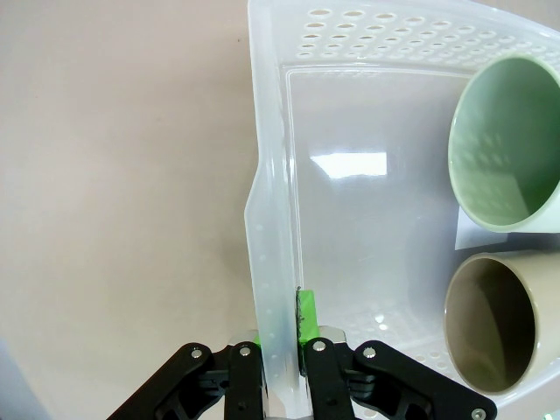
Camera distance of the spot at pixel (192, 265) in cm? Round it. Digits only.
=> 21
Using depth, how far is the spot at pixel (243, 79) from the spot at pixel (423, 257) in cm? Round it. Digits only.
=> 16
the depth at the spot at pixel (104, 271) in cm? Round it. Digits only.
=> 22
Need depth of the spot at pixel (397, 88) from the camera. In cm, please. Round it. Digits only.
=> 17
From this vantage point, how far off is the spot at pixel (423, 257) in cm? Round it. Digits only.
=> 20
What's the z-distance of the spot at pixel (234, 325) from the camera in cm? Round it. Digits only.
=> 22
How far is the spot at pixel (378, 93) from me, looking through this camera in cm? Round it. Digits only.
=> 17
